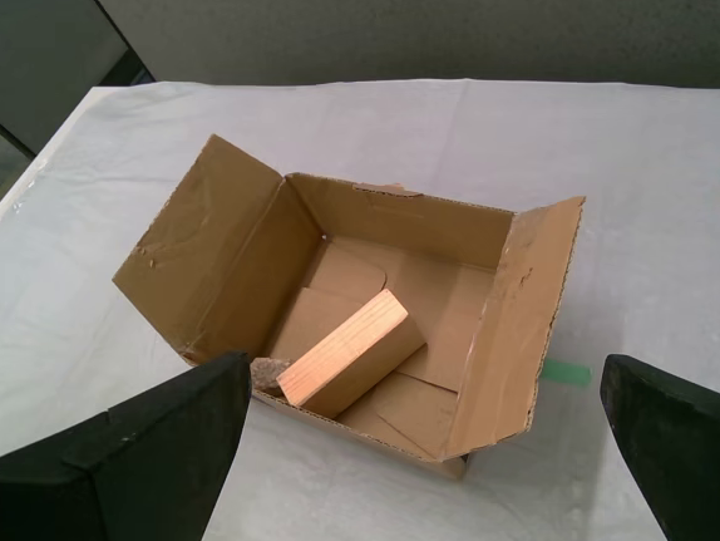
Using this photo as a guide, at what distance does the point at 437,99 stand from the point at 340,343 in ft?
1.254

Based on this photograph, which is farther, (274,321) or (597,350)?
(274,321)

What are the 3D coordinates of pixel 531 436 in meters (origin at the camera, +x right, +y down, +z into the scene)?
(0.141, 0.136, 0.388)

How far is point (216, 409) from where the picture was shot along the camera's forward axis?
0.089 m

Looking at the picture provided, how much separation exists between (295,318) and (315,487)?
0.167 m

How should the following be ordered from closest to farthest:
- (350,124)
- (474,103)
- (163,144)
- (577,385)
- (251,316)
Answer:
(577,385), (251,316), (474,103), (350,124), (163,144)

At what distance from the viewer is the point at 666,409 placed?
82 millimetres

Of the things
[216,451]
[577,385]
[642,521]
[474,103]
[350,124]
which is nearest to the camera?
[216,451]

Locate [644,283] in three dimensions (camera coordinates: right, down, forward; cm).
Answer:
(26.1, 1.1, 43.3)

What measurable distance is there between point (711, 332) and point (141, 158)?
75.4 cm

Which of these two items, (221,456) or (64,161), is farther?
(64,161)

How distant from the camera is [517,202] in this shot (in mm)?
516

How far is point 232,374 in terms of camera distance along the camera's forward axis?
96 mm

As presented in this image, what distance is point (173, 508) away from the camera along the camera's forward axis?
0.076m

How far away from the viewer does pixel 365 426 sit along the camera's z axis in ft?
1.405

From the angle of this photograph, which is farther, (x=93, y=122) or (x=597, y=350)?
(x=93, y=122)

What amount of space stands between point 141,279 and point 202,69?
2.426 ft

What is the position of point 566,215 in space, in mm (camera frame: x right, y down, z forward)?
(137, -37, 318)

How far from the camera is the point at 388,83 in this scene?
0.683m

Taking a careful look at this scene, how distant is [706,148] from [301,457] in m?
0.508

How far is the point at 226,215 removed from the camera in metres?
0.434

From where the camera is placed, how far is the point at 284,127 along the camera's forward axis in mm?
695

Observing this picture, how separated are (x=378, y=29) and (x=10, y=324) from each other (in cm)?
67.1
